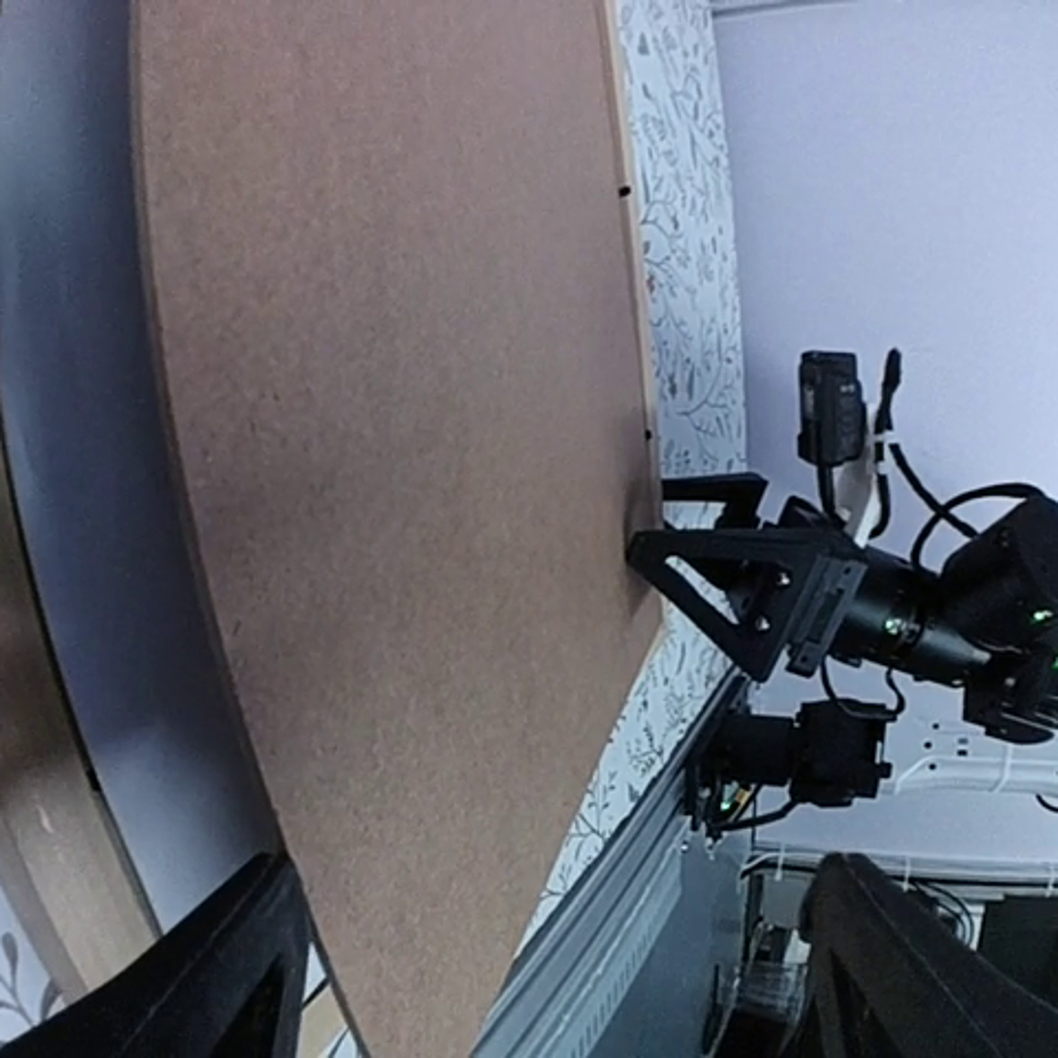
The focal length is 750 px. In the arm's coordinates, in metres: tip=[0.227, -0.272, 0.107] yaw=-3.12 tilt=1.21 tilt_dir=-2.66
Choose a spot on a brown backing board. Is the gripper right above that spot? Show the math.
Brown backing board: at (391, 265)
Spot straight below the gripper: (127, 768)
Offset right in the picture ≈ 0.049 m
Offset up in the picture ≈ 0.108 m
Picture right, in the arm's axes = (cos(yaw), sin(yaw)) = (cos(-3.12), sin(-3.12)) = (-1.000, -0.022)
Picture up, in the arm's axes = (-sin(yaw), cos(yaw)) = (0.022, -1.000)
Move = offset right × picture right + offset up × picture up = 0.049 × (-1.000, -0.022) + 0.108 × (0.022, -1.000) = (-0.047, -0.109) m
Goal = tip + move = (0.227, -0.272) + (-0.047, -0.109) = (0.180, -0.381) m
Distance to move = √((-0.047)² + (-0.109)²) = 0.119 m
Lined up (within 0.02 m)? 0.119 ≥ 0.02, so no
